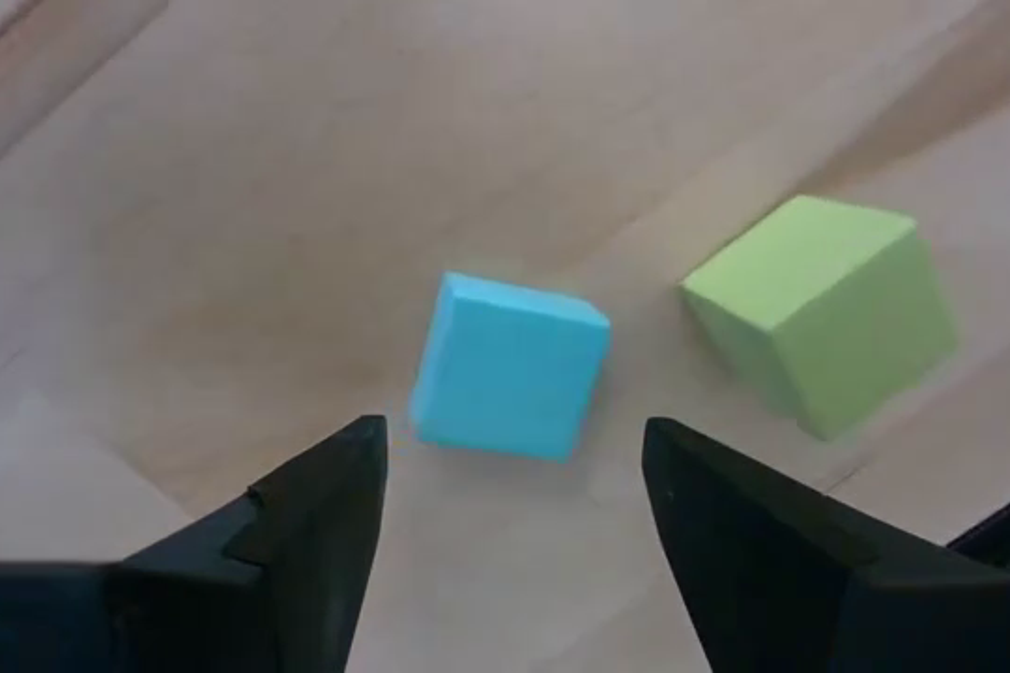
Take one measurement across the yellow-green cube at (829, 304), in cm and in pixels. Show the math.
True span ~ 4.1 cm
Edges: (765, 215), (895, 394)
Span in pixels = sqrt((895 - 765)**2 + (394 - 215)**2) = 221 px
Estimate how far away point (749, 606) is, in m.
0.077
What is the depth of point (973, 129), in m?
0.127
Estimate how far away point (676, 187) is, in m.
0.119
